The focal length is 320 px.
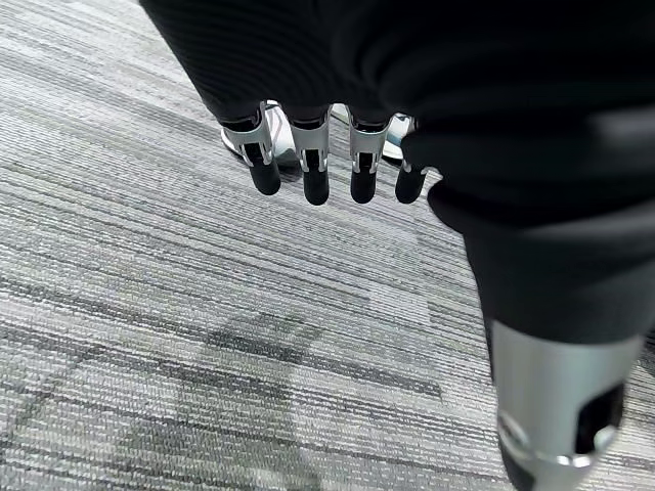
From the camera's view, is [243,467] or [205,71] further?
[243,467]

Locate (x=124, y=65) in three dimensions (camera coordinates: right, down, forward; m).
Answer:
(-0.329, -0.310, 0.501)

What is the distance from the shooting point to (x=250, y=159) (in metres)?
0.150

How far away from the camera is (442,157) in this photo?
0.205 ft

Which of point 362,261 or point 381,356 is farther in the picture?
point 362,261

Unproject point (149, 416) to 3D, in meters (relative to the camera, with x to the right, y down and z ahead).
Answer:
(-0.131, 0.108, 0.228)

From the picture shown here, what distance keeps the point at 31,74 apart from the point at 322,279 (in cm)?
46.1

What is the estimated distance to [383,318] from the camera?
14.61 inches

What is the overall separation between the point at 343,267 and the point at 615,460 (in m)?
0.386

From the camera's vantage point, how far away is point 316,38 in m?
0.068

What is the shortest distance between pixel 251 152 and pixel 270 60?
71mm

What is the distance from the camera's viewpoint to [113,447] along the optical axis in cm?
20.9

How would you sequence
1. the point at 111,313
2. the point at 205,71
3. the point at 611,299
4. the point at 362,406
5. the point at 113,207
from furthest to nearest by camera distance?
the point at 113,207, the point at 362,406, the point at 111,313, the point at 205,71, the point at 611,299

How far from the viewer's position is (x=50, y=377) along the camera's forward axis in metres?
0.220

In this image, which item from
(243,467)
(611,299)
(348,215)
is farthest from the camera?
(348,215)

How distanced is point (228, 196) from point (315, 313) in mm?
190

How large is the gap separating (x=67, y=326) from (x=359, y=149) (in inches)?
9.96

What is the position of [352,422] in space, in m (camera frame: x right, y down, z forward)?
(0.016, 0.139, 0.280)

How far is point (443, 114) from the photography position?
0.191ft

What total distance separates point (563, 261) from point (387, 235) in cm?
43.5

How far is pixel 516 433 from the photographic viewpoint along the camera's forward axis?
77mm

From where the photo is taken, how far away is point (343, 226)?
459 millimetres

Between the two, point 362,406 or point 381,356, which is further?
point 381,356
